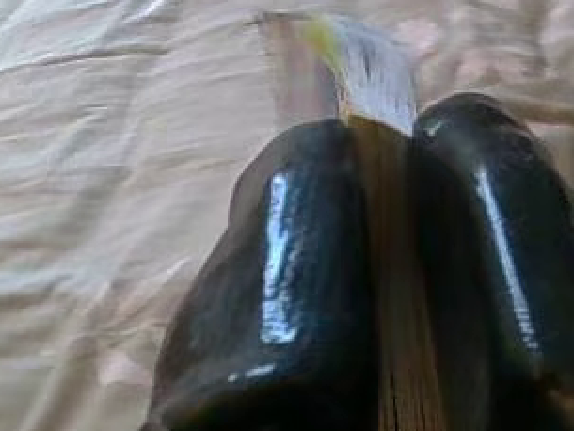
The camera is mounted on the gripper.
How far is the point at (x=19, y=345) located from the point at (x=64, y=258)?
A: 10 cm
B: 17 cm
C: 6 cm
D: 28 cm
C: 6 cm
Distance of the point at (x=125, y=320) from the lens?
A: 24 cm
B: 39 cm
B: 39 cm
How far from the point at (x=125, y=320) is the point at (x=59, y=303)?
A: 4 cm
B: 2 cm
A: 4 cm
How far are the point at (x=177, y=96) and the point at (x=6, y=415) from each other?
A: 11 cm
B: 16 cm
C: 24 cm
C: 24 cm
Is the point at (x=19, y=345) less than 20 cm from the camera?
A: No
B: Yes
A: No
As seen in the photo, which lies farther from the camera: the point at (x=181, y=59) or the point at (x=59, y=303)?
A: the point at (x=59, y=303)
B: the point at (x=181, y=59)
B: the point at (x=181, y=59)
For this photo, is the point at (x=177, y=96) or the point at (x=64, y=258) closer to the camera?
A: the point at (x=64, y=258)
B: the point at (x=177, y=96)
A: the point at (x=64, y=258)
